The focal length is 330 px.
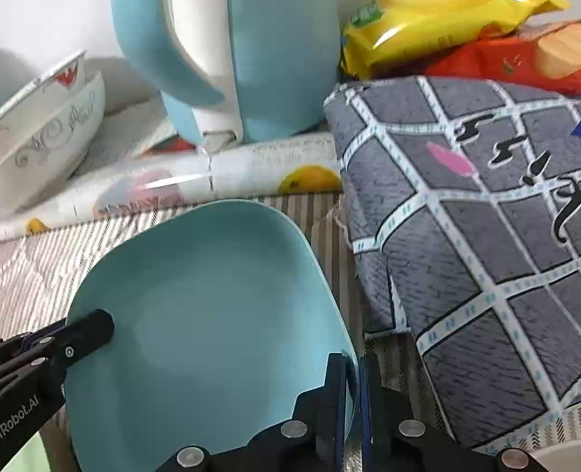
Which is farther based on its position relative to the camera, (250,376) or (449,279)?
(250,376)

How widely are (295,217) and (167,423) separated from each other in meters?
0.136

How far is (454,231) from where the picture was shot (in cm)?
10.1

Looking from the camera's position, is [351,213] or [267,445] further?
[351,213]

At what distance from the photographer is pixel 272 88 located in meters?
0.200

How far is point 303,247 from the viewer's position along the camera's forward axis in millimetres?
154

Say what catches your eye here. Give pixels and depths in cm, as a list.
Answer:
- folded blanket (534, 246): 11.4 cm

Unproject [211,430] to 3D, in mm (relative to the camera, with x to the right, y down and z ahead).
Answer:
(-41, 89, 135)

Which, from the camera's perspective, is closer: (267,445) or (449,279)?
(267,445)

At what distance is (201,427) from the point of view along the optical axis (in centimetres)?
13.7

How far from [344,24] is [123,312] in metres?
0.250

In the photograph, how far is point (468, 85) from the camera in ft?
0.478

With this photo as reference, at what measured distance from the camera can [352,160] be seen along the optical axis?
14.3 cm

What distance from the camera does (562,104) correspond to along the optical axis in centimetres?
12.5

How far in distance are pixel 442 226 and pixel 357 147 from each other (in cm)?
5.5

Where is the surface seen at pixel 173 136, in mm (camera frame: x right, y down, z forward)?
(-109, -92, 283)

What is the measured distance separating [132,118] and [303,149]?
24.9 centimetres

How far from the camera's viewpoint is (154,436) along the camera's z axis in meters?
0.134
